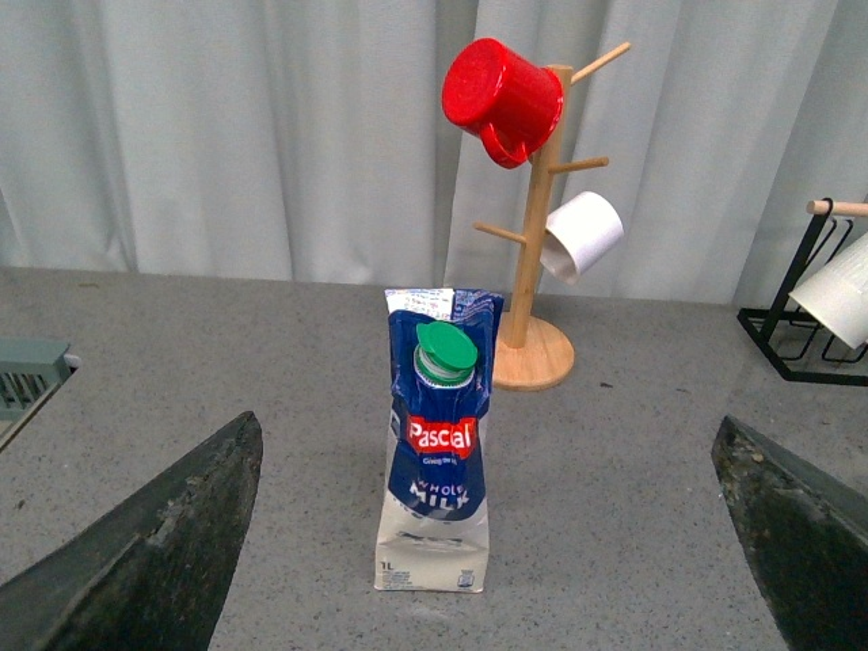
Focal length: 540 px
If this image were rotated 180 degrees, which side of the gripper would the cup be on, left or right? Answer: left
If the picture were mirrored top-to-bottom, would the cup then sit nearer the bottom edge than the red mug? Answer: no
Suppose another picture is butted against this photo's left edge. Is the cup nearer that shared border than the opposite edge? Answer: no
